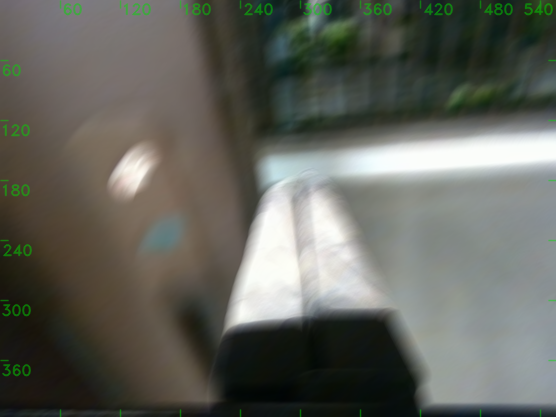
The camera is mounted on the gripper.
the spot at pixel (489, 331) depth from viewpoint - 1.24 m.
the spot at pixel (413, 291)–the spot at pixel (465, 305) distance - 0.17 m.
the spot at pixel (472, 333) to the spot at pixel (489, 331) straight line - 0.06 m.
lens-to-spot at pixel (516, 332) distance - 1.23 m.
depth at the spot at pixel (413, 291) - 1.40 m.
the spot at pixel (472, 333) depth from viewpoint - 1.24 m.
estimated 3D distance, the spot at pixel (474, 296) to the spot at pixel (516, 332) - 0.16 m.
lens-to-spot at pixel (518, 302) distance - 1.31 m.
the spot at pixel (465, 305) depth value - 1.33 m.
